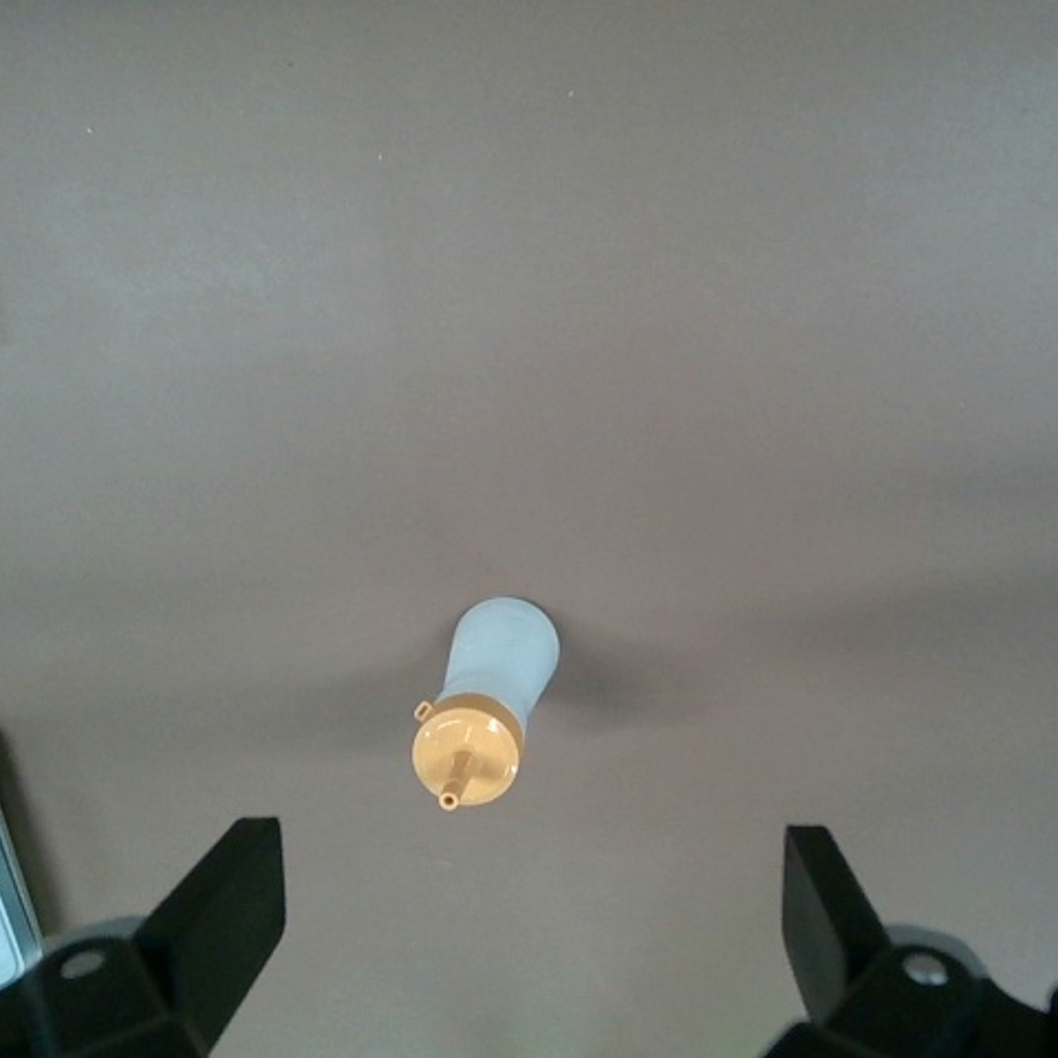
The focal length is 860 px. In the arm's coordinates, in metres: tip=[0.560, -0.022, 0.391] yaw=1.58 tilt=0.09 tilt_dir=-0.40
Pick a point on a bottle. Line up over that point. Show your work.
Bottle: pixel (486, 706)
Spot straight below the gripper: (595, 503)
Offset right in the image ≈ -0.051 m
Offset up in the image ≈ -0.079 m
Image right, in the arm's axes = (cos(yaw), sin(yaw)) = (cos(1.58), sin(1.58)) = (-0.009, 1.000)
Image up, in the arm's axes = (-sin(yaw), cos(yaw)) = (-1.000, -0.009)
Move = offset right · image right + offset up · image up = -0.051 · (-0.009, 1.000) + (-0.079) · (-1.000, -0.009) = (0.079, -0.050) m
Goal = tip + move = (0.560, -0.022) + (0.079, -0.050) = (0.639, -0.072) m
Distance to move = √(0.079² + (-0.050)²) = 0.093 m
Lined up before the move (within 0.02 m)? 0.093 ≥ 0.02, so no
